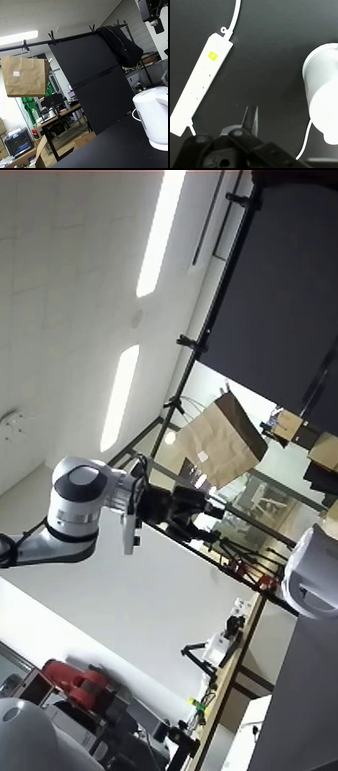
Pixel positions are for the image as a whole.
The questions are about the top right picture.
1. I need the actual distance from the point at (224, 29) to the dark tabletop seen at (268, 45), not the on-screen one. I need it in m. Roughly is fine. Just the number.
0.11
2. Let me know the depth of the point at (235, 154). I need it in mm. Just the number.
112
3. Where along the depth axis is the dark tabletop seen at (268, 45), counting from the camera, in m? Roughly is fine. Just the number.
0.49
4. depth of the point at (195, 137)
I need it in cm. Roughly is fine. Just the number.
11
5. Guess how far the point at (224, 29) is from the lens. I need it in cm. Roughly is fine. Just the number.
48
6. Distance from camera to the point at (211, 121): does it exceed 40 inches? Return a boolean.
False
